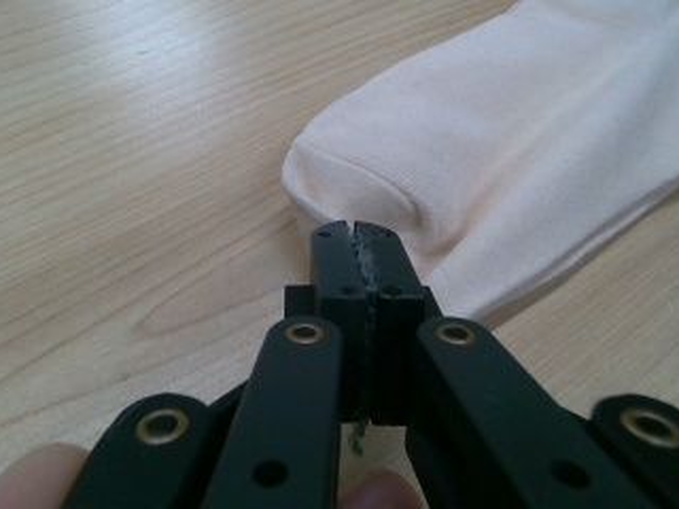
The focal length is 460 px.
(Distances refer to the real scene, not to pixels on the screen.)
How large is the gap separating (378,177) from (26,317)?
0.090 m

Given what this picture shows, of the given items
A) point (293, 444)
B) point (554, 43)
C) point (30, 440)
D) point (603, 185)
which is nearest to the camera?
point (293, 444)

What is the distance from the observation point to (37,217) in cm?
11.8

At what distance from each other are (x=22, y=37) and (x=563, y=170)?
17.9 centimetres

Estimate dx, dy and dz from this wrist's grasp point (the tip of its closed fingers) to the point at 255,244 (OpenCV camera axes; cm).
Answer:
(-2.3, -1.0, 0.7)

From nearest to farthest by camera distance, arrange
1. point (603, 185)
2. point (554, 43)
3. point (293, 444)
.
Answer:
point (293, 444) → point (603, 185) → point (554, 43)

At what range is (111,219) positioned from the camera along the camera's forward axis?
0.120 m

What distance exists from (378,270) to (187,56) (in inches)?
4.58

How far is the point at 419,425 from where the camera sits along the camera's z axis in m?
0.079

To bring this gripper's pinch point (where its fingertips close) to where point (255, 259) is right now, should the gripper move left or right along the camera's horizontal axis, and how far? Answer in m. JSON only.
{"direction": "left", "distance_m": 0.023}

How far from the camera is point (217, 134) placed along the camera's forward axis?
13.9 centimetres

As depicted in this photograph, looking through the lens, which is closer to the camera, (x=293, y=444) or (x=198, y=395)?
(x=293, y=444)

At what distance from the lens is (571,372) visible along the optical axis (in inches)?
4.43

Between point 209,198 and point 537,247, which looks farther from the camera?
point 209,198

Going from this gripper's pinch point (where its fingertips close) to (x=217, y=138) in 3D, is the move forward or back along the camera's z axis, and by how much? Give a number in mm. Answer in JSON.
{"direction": "forward", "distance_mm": 24}

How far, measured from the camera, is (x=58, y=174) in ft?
0.413

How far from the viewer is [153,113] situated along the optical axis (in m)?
0.141

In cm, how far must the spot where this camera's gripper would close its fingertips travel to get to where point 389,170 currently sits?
3.0

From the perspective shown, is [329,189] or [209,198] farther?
[209,198]

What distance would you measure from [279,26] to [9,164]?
102mm

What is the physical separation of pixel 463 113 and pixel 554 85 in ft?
0.111

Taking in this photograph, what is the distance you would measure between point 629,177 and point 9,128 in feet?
0.579

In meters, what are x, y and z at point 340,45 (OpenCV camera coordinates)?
(0.000, -0.075, 0.165)

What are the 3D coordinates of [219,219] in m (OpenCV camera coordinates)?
(-0.033, -0.010, 0.124)

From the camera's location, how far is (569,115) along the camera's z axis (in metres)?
0.126

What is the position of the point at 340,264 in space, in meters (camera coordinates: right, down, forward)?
(0.000, 0.002, 0.087)

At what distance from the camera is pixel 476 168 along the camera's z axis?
4.51 inches
